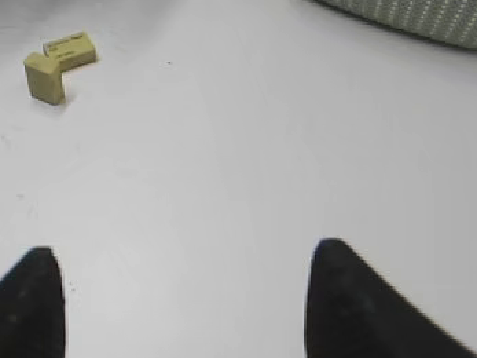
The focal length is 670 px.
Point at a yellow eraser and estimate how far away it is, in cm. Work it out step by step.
Position in the image: (44, 73)
Opposite edges: (40, 54), (48, 102)
Span in pixels = √((48 − 40)² + (102 − 54)²) = 49 px
True span ≈ 3.2 cm
Distance from the camera = focal length × true span / span in pixels = 670 × 3.2 / 49 = 43.8 cm
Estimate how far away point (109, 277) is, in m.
0.374
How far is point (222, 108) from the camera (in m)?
0.452
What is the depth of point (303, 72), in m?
0.474
